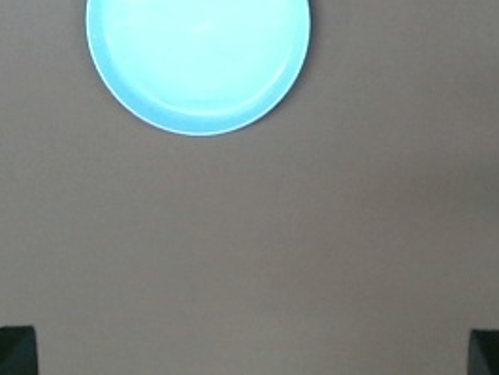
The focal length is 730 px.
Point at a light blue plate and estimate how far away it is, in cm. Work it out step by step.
Location: (198, 2)
Opposite edges: (87, 21), (309, 21)
Span in the image = 309 - 87 = 222 px
Actual span ≈ 18.4 cm
Depth = focal length * actual span / span in the image = 730 * 18.4 / 222 = 60.5 cm
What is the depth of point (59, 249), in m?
0.651
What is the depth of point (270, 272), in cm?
64.2
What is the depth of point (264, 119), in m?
0.623
